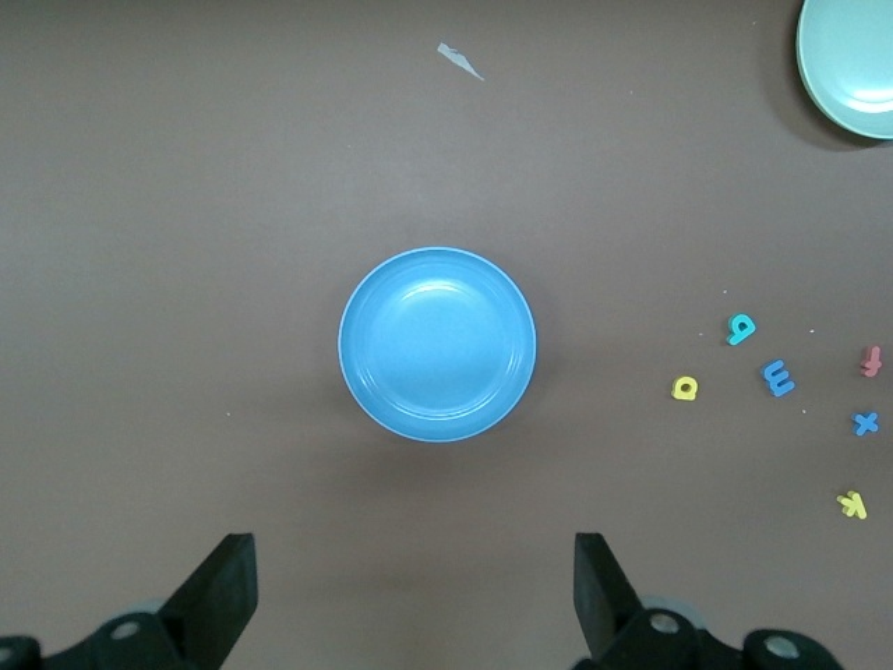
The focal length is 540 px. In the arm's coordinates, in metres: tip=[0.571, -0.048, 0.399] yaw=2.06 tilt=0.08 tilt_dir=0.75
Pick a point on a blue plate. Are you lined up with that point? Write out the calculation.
Blue plate: pixel (438, 334)
Going straight down, the gripper lands at: (433, 338)
Error right in the image ≈ 0.006 m
Error up in the image ≈ 0.005 m
Image right, in the arm's axes = (cos(yaw), sin(yaw)) = (cos(2.06), sin(2.06)) = (-0.470, 0.883)
Image up, in the arm's axes = (-sin(yaw), cos(yaw)) = (-0.883, -0.470)
Move = error right · image right + error up · image up = 0.006 · (-0.470, 0.883) + 0.005 · (-0.883, -0.470) = (-0.007, 0.003) m
Target = tip + move = (0.571, -0.048) + (-0.007, 0.003) = (0.564, -0.045) m
Distance to move = √((-0.007)² + 0.003²) = 0.008 m
Lined up (within 0.02 m)? 0.008 < 0.02, so yes
